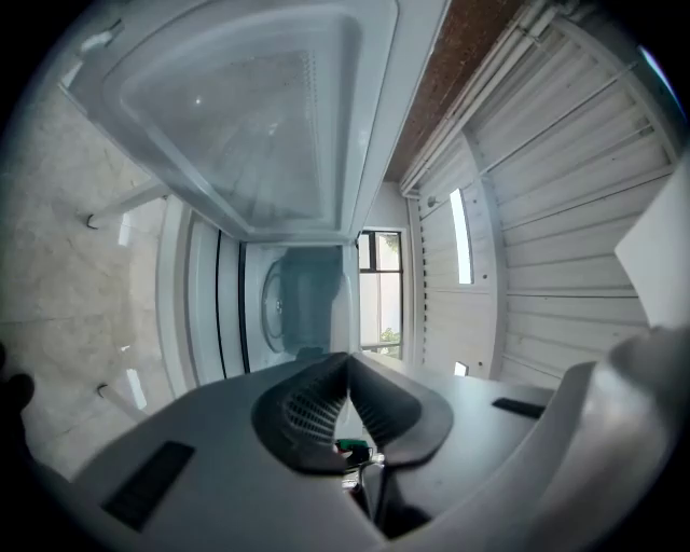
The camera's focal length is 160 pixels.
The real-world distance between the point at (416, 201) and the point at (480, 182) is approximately 1.91 meters.
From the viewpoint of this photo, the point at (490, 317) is 1.38 meters away.
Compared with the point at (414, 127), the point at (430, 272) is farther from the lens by 1.10 meters.
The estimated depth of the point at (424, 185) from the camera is 2.89 meters.
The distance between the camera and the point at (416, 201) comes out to 3.22 meters.
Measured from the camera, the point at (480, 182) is 1.40 meters away.
